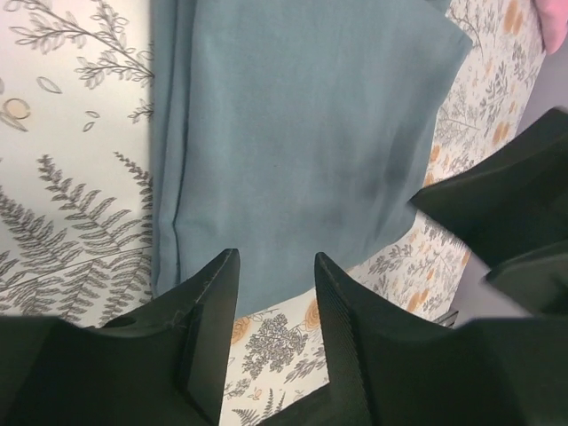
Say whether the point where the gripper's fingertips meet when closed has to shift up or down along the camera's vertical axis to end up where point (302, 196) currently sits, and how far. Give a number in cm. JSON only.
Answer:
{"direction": "up", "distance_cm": 3.1}

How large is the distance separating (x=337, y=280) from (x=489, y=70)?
1.530 feet

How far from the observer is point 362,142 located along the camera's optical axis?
9.69 inches

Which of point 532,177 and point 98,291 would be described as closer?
point 98,291

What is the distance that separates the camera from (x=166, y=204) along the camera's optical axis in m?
0.171

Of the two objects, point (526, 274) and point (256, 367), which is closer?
point (526, 274)

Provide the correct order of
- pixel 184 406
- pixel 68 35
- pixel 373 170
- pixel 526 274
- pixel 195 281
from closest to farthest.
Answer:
pixel 184 406, pixel 195 281, pixel 68 35, pixel 526 274, pixel 373 170

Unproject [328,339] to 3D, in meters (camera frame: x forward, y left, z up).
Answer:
(0.100, -0.015, -0.036)

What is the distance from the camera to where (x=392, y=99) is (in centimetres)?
25.5

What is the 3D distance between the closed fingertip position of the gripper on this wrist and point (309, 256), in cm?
10.6

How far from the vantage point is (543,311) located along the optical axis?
0.599ft

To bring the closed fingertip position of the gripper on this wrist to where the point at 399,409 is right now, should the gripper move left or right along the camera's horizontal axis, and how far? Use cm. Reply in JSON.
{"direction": "right", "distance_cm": 2.0}

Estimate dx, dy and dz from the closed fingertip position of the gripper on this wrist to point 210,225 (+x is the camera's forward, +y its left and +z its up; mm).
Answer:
(37, 34, 13)

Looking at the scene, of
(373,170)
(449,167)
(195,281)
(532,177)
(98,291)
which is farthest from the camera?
(449,167)

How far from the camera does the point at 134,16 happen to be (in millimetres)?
142

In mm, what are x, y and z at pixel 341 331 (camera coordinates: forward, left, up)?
(81, -15, -27)

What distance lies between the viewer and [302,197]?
0.224m

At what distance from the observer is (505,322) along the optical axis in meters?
0.034

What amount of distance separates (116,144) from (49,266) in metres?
0.061

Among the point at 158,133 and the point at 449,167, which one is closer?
the point at 158,133

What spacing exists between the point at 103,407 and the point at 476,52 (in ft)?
1.566

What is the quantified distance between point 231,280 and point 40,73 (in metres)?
0.104

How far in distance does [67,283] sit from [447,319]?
73.2 centimetres

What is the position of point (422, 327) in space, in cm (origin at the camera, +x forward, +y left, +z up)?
(6.8, -2.9, -2.2)

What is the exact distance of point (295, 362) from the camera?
0.333 meters

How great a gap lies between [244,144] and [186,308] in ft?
0.371

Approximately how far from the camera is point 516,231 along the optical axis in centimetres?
21.5
